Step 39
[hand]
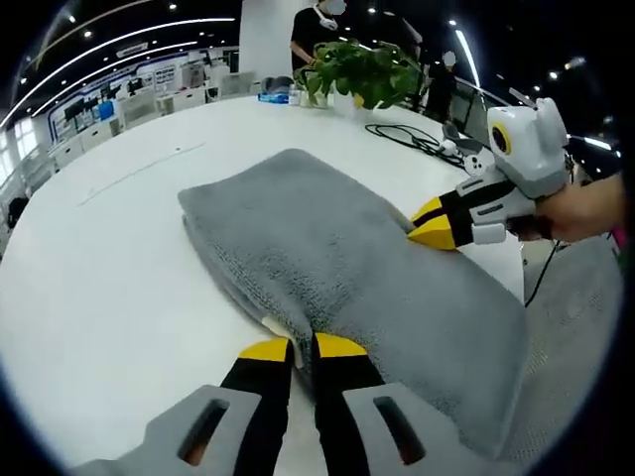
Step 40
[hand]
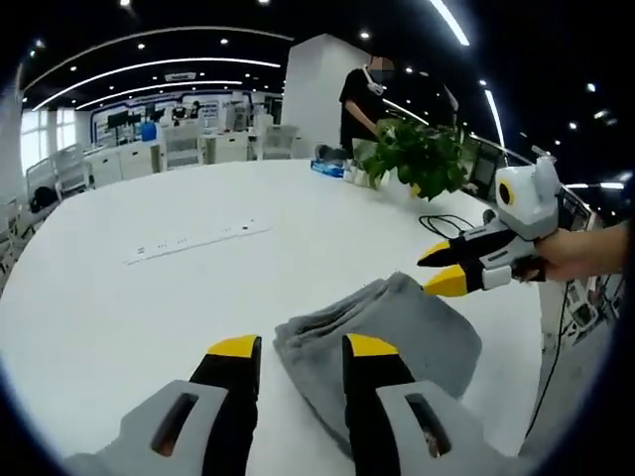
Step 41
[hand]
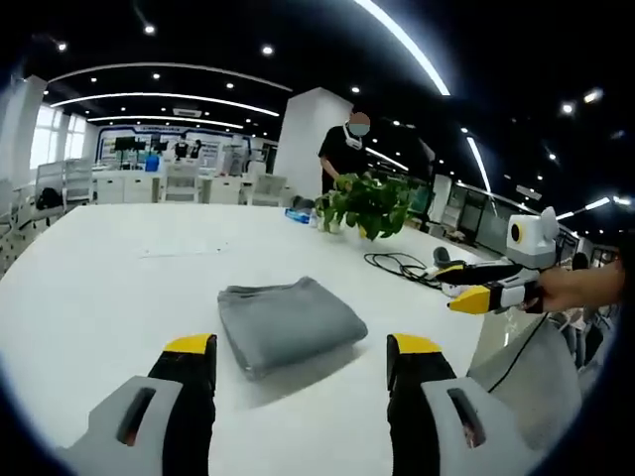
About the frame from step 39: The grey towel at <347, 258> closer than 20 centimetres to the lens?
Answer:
Yep.
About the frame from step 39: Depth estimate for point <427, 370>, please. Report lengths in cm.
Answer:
Approximately 10.0 centimetres.
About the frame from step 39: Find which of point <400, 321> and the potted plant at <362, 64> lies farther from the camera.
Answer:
The potted plant at <362, 64>, by depth.
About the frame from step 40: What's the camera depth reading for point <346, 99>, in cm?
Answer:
I'd say 128.7 centimetres.
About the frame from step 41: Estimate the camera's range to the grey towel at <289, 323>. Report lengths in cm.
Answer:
25.4 centimetres from the camera.
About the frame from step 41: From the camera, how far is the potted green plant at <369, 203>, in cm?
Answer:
Approximately 73.3 centimetres.
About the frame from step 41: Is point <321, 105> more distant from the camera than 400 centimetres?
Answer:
Nope.
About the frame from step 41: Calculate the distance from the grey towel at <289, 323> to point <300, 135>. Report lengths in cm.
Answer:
I get 375.4 centimetres.
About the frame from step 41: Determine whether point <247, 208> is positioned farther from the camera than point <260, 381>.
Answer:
Yep.
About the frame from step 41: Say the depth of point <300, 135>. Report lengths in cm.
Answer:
It's roughly 342.6 centimetres from the lens.
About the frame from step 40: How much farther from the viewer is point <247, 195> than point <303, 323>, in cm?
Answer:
Point <247, 195> is farther by 33.7 centimetres.
